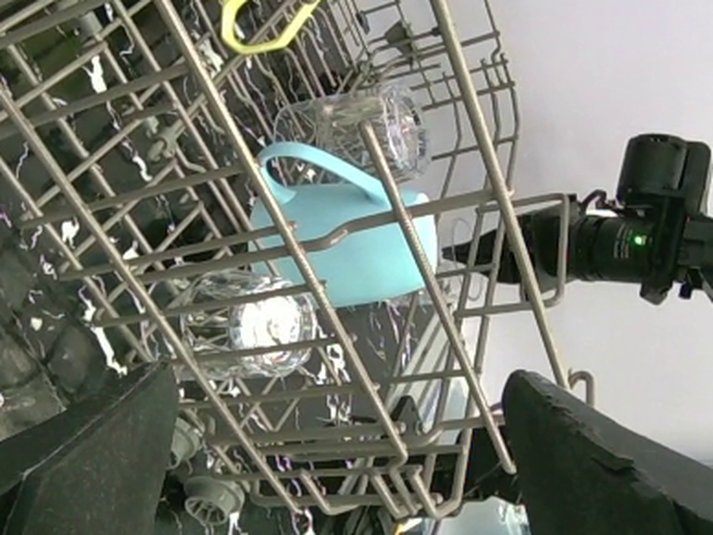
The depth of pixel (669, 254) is 21.8 in.
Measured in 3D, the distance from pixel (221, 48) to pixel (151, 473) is 16.3 in.
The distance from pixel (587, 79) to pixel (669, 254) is 10.4 in.
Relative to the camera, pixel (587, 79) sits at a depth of 29.3 in.
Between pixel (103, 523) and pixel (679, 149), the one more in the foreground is pixel (103, 523).
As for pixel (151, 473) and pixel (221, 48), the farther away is pixel (221, 48).
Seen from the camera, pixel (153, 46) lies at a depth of 18.3 in.
